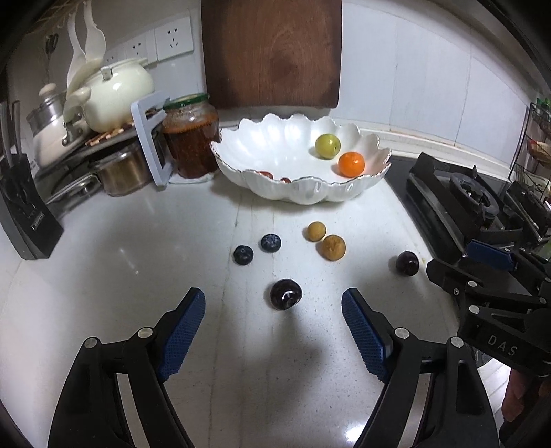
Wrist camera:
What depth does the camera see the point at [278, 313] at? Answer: 18.7 centimeters.
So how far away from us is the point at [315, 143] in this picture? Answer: 36.2 centimeters.
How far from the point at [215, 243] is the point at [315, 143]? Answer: 25.8 centimeters.
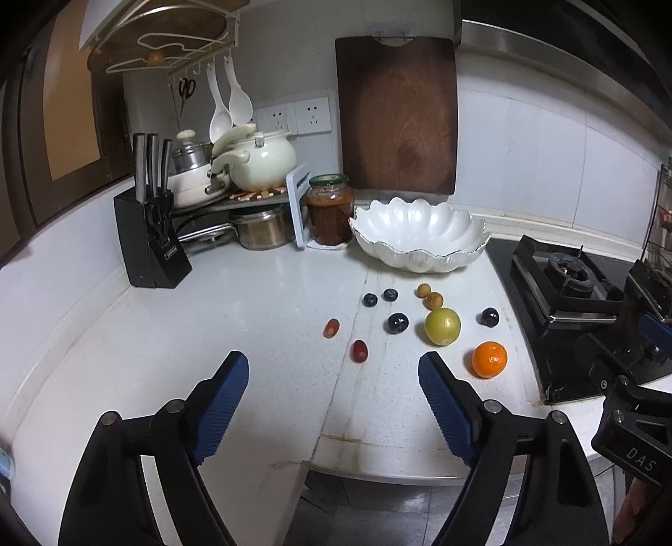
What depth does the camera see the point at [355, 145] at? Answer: 53.3 centimeters.
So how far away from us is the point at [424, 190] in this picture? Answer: 55.2 centimeters.
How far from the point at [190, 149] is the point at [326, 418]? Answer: 61.4 centimeters.
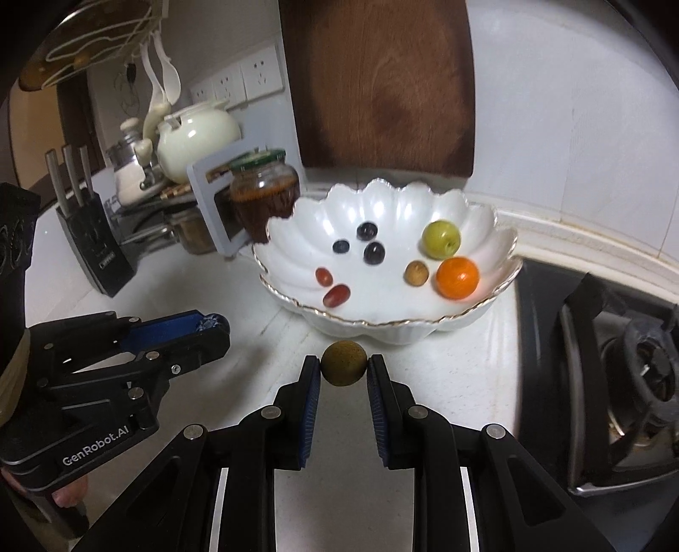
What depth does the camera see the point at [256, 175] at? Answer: 30.5 centimeters.
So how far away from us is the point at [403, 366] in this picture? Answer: 21.7 centimeters.
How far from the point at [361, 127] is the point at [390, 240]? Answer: 17.0 centimeters.
